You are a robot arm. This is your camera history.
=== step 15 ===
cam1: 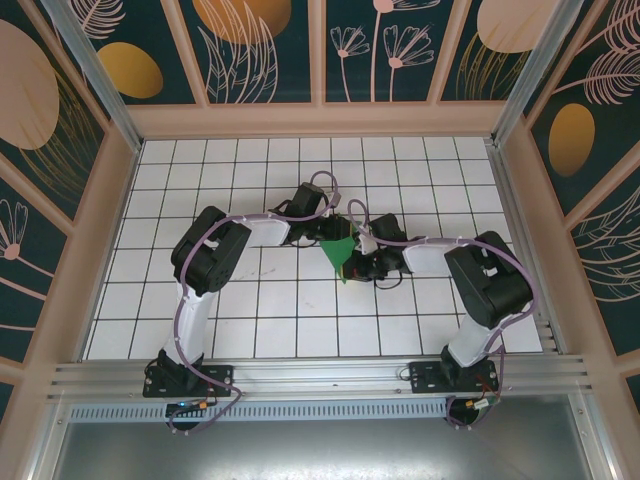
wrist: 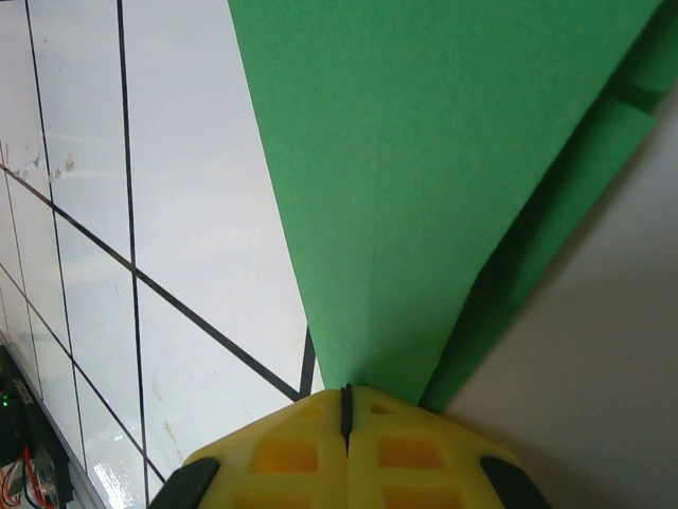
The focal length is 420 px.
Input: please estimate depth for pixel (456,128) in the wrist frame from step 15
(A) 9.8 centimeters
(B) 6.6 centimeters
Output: B
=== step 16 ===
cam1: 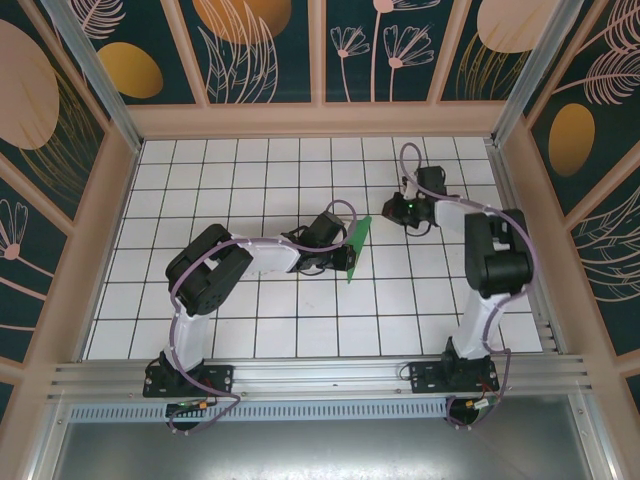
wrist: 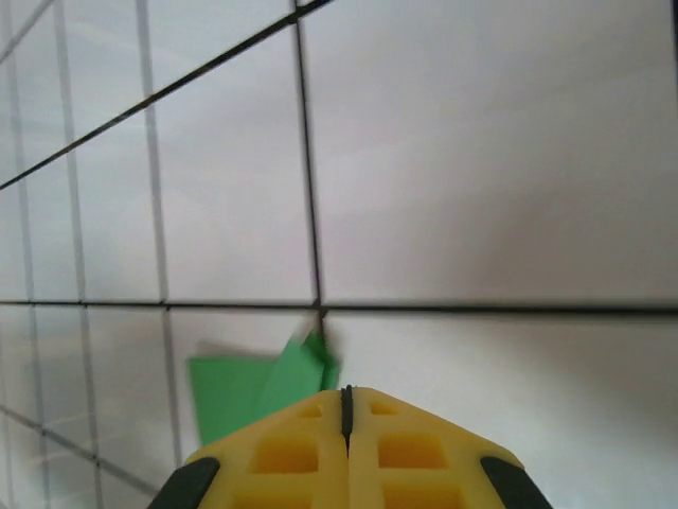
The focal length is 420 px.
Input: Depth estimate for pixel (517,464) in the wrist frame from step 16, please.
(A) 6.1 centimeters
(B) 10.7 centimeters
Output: A
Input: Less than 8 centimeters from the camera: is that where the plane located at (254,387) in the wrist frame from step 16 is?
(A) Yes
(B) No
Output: B
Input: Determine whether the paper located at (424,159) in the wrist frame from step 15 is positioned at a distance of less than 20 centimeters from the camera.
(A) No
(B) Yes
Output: B
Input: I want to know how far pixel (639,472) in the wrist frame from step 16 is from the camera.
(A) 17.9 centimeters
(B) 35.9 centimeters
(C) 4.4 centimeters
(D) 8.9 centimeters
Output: D
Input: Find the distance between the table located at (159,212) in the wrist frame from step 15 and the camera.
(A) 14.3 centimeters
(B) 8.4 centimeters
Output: A
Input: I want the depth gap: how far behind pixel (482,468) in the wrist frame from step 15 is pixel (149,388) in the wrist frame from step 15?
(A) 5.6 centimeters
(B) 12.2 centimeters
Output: B
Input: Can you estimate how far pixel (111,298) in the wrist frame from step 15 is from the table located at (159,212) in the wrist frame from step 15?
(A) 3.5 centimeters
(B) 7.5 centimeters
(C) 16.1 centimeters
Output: B
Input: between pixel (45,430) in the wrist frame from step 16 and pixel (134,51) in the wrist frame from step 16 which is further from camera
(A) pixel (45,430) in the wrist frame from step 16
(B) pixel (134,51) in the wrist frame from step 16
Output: A
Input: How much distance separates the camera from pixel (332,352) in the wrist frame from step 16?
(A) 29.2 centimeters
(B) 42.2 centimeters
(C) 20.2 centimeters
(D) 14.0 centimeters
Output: D
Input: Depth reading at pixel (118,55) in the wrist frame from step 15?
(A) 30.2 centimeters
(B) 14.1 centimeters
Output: B
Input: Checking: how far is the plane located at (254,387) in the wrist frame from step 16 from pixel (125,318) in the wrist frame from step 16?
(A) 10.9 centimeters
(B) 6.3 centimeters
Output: A
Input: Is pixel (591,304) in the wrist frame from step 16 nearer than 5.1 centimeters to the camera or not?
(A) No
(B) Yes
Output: A
